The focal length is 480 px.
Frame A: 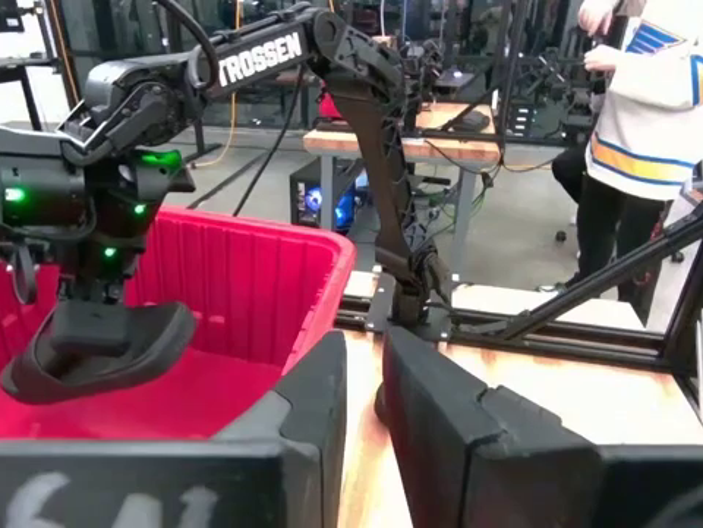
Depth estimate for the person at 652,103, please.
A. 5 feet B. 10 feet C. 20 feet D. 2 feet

A

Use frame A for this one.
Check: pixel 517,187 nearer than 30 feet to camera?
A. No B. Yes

B

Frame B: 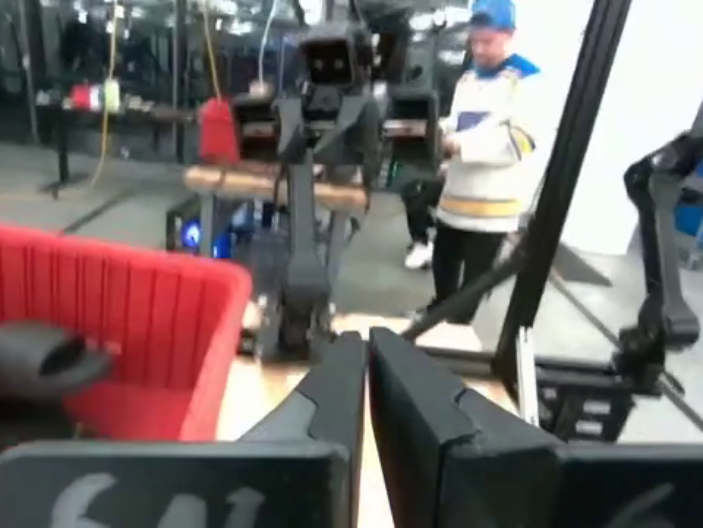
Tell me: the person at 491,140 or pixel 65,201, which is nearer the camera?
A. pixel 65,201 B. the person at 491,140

B

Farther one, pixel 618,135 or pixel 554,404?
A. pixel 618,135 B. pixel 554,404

A

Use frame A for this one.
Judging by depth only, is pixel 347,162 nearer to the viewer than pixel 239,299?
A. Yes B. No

B

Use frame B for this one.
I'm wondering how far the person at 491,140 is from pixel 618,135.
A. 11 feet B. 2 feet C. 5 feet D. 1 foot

A

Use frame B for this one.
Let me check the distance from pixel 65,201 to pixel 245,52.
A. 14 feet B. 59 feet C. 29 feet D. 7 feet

D

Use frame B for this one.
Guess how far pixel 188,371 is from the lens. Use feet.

2 feet

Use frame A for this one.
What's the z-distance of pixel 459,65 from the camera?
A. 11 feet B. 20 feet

A

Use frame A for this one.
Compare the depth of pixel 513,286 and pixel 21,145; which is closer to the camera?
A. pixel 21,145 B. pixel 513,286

A

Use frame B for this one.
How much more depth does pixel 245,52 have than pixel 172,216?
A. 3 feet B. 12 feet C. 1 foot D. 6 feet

D

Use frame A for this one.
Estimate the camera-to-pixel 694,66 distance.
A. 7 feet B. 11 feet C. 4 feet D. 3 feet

C

